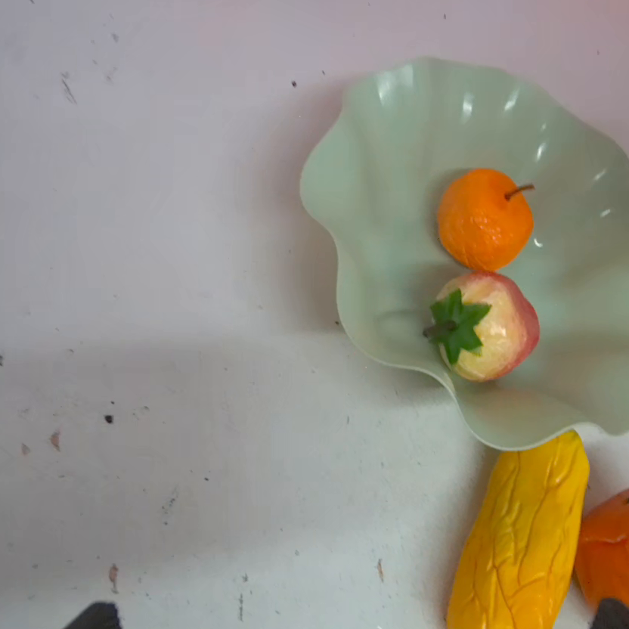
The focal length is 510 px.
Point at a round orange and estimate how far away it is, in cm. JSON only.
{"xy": [487, 220], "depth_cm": 30.2}
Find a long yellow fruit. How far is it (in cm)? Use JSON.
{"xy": [512, 579], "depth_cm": 22.9}
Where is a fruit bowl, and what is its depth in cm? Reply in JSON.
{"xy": [436, 119], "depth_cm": 32.5}
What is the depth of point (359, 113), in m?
0.29
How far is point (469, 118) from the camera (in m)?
0.33
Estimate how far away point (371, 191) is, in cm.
30.9
